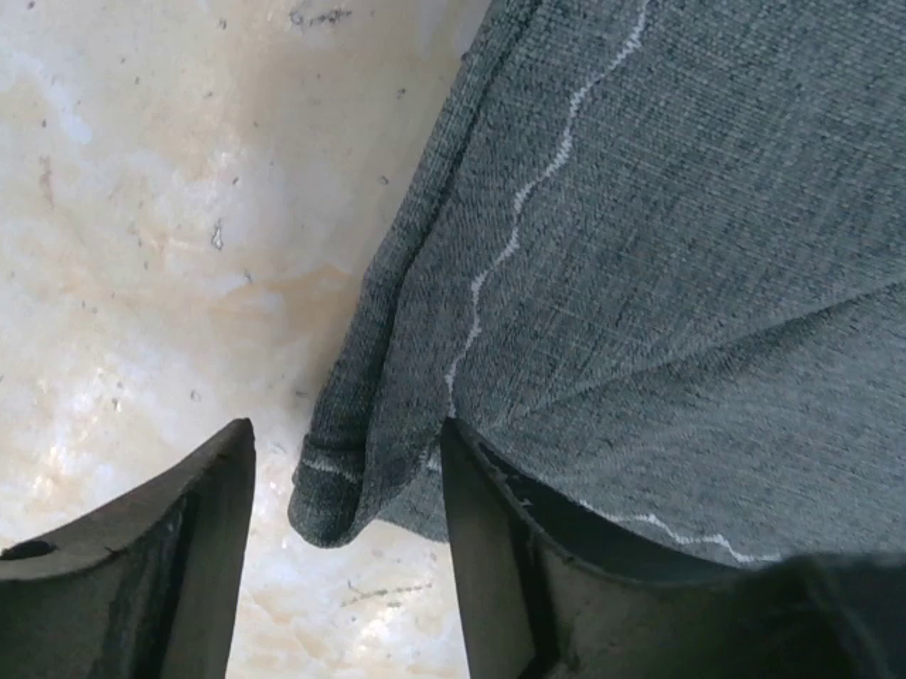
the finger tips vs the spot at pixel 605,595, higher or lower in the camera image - higher
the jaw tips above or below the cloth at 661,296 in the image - below
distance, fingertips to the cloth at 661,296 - 7.9 cm
